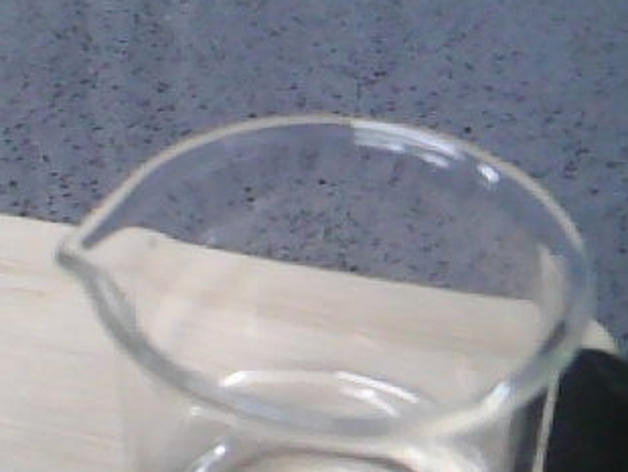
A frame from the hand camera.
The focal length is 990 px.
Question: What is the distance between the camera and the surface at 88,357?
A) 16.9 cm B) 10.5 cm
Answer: A

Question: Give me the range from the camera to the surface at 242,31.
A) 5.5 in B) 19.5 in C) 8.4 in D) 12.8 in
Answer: D

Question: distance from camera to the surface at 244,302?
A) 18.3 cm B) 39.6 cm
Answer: A

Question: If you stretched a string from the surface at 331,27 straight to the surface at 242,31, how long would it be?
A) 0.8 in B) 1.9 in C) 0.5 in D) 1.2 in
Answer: D

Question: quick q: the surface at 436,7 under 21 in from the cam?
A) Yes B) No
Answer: A

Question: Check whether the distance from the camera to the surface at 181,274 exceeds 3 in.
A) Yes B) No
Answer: A

